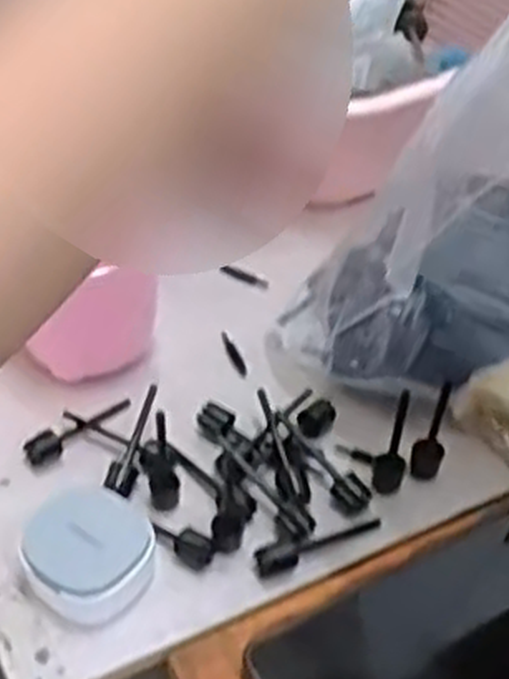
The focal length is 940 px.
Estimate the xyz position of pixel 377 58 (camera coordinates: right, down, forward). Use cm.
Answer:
(6.8, -15.9, 57.8)

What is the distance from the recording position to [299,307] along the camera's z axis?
1.690 feet

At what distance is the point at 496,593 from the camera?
501 mm

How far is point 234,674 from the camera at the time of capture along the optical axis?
382mm

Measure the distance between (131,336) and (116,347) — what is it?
0.033 ft

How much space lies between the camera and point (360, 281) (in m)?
0.47

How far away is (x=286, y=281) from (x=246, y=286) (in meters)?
0.02

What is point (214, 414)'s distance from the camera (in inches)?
18.81

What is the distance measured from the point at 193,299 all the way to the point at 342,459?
13.2 cm

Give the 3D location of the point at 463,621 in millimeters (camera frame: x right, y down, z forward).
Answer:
(109, 148, 498)

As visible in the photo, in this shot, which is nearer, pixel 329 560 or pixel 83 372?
pixel 329 560

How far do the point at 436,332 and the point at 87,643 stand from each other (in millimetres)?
206

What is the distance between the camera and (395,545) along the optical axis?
0.43 meters

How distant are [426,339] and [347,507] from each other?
8.5 centimetres

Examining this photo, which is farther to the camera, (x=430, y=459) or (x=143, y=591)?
(x=430, y=459)

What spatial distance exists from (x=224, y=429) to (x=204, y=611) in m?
0.10

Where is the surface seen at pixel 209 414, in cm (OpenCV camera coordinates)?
(-2.3, 3.8, 47.7)

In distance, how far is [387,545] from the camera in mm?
432

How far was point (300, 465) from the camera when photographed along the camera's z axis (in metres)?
0.46

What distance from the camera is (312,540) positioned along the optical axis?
43.0 centimetres
